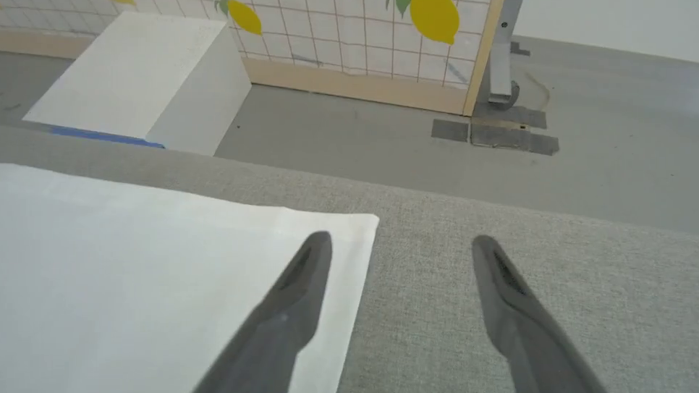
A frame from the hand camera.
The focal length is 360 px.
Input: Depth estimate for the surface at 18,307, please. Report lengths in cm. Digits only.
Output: 18.1
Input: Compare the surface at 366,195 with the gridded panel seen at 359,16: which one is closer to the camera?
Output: surface at 366,195
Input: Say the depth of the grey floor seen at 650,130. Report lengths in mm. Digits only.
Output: 666
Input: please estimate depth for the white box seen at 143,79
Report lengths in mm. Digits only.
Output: 615
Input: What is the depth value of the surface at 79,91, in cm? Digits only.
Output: 61.3
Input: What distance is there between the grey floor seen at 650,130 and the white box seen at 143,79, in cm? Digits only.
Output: 95.0
